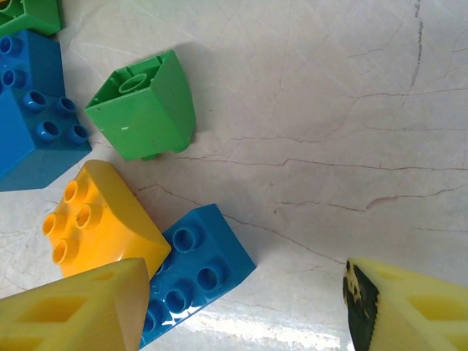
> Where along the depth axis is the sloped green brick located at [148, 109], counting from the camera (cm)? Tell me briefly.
12 cm, roughly.
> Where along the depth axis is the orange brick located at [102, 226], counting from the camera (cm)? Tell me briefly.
12 cm, roughly.
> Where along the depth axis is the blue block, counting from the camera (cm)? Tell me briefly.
12 cm, roughly.
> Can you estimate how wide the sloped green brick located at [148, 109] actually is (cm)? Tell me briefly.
Something like 4 cm.
